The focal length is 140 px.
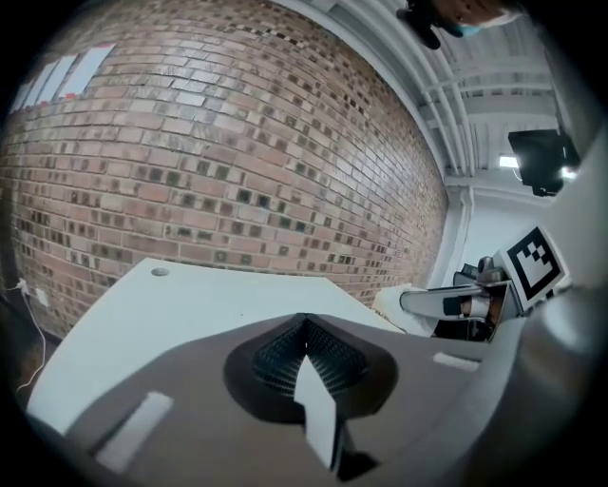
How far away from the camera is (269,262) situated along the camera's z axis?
1.982ft

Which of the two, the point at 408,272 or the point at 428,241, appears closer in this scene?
the point at 408,272

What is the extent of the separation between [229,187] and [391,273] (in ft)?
4.581

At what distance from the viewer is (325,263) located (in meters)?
0.759

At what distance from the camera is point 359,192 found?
2.506 ft

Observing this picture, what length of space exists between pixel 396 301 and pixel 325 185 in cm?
59.6

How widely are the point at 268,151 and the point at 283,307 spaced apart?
55.5cm

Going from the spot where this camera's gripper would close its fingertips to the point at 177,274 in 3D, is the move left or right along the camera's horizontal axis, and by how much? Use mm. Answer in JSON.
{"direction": "left", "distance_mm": 396}

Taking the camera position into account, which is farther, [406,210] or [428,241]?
[428,241]

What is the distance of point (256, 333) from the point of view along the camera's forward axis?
75 millimetres

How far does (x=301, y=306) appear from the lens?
417 millimetres

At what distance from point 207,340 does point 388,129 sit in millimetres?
1324

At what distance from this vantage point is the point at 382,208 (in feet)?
2.960

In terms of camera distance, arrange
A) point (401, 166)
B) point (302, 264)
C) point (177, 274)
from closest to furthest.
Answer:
point (177, 274)
point (302, 264)
point (401, 166)

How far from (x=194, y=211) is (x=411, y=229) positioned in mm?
1681

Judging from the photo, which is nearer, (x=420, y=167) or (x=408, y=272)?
(x=420, y=167)

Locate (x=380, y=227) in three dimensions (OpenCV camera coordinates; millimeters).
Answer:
(548, -107, 937)

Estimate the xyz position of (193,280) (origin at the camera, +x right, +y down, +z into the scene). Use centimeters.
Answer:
(-33.1, 11.2, 36.4)

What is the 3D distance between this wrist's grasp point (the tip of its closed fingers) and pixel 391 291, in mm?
136

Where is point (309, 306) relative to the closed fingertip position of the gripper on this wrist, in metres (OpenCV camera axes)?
(0.012, 0.148, 0.318)

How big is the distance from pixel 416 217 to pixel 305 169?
4.394 feet

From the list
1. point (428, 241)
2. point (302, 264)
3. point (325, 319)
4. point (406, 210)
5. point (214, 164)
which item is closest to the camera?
point (325, 319)

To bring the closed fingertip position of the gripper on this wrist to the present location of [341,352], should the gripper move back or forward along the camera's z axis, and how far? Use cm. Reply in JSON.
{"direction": "back", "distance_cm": 4.3}

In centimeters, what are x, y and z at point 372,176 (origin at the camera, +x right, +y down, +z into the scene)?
(43.4, -41.4, 79.2)

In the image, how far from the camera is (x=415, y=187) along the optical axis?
3.710 feet

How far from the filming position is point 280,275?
0.619m

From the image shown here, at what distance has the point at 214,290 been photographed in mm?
358
